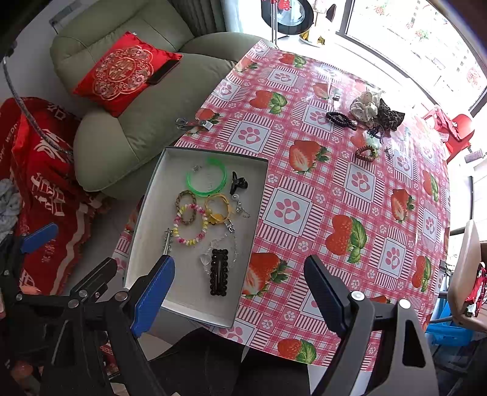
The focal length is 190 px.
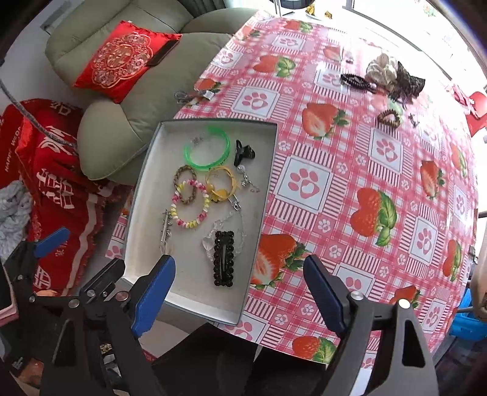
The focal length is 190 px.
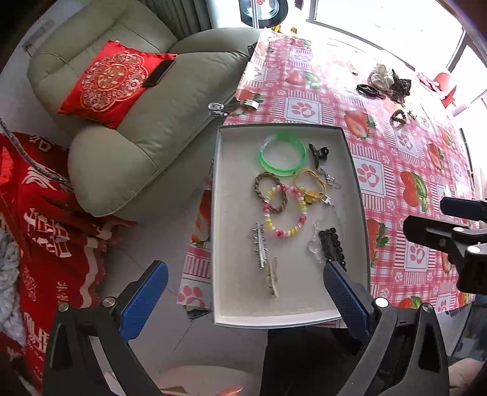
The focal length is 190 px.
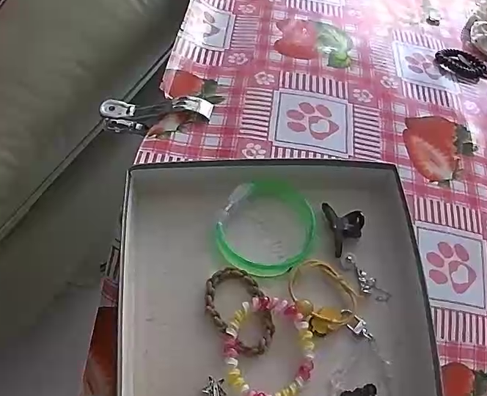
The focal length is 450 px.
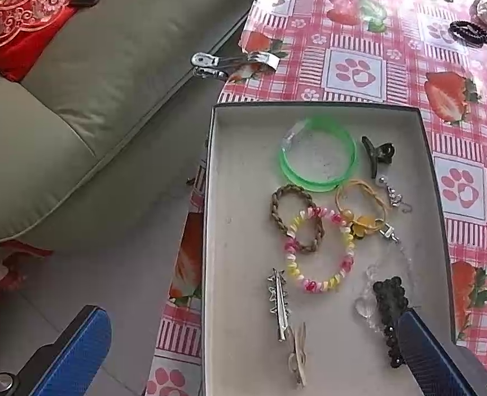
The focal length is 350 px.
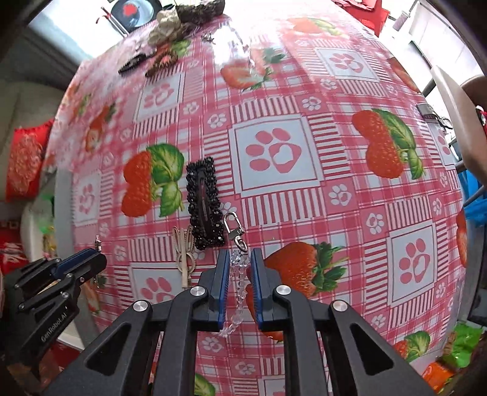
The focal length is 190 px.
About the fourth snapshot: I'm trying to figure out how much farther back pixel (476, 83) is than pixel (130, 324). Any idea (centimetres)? 18.9
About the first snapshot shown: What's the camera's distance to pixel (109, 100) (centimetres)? 57.0
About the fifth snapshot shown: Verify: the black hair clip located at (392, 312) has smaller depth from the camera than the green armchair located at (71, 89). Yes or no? yes
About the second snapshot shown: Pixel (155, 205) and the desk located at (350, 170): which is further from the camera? pixel (155, 205)
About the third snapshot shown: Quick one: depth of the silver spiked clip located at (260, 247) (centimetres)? 25.2
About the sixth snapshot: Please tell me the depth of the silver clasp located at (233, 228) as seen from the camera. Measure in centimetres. 15.3
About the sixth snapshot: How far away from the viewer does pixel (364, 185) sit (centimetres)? 13.7
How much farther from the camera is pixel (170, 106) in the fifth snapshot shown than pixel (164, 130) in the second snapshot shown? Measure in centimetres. 33.2
